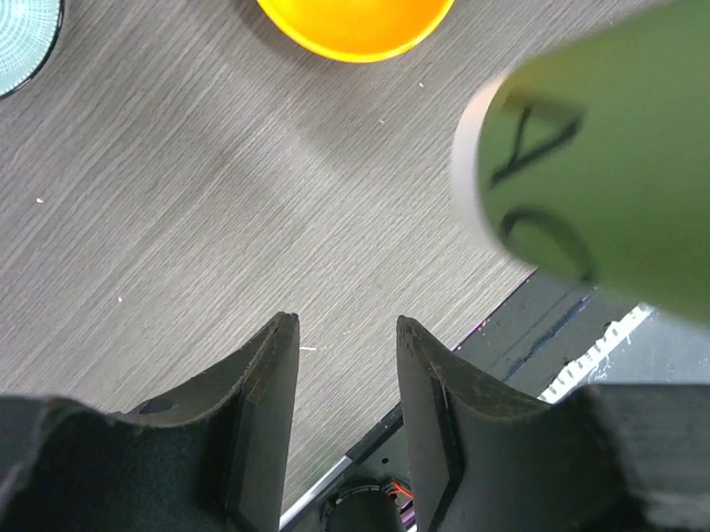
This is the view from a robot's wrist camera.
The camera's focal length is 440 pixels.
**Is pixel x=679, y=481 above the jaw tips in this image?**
Nope

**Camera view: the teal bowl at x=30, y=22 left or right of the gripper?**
Left

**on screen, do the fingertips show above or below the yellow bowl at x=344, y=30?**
Below

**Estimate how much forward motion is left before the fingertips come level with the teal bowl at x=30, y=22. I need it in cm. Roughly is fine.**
14 centimetres

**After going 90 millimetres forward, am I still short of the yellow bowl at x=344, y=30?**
Yep

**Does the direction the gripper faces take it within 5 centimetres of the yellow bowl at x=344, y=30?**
Yep

